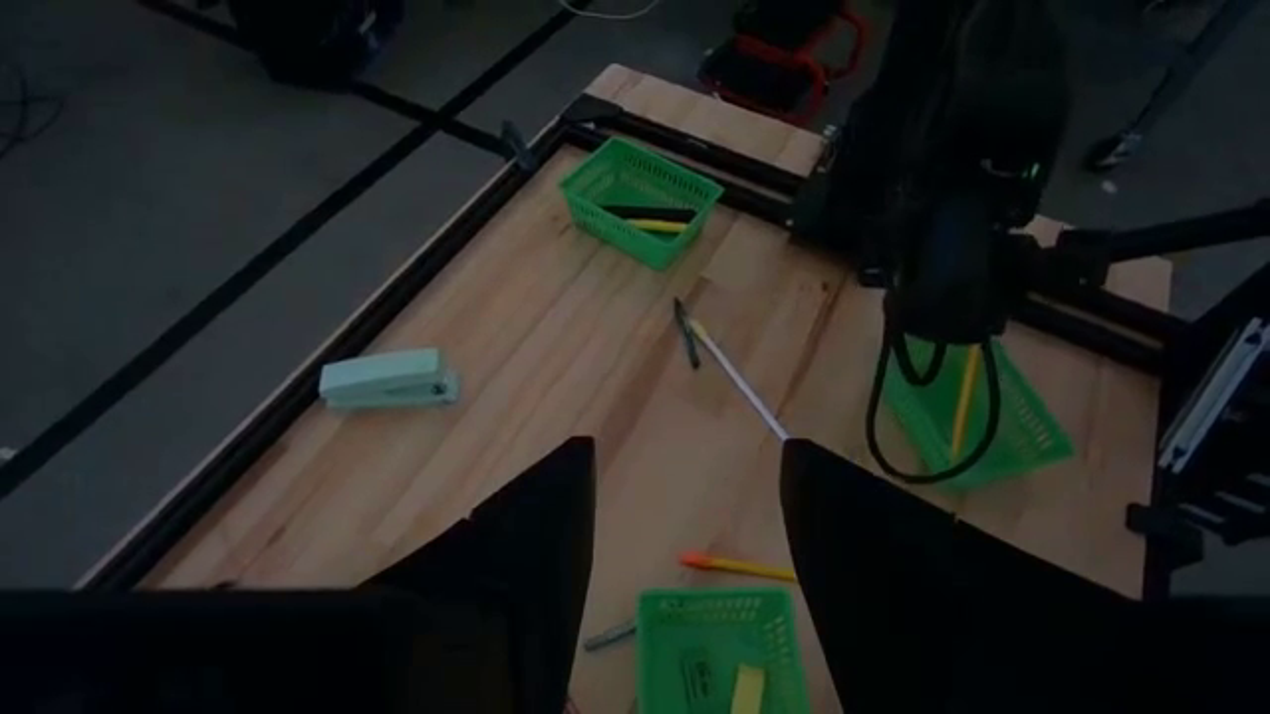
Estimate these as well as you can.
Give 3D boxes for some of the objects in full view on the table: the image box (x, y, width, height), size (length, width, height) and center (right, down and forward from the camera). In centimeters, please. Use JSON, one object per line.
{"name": "light green stapler", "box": [319, 349, 141, 60], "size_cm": [11.8, 3.1, 5.2], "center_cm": [-22.5, 2.3, 58.9]}

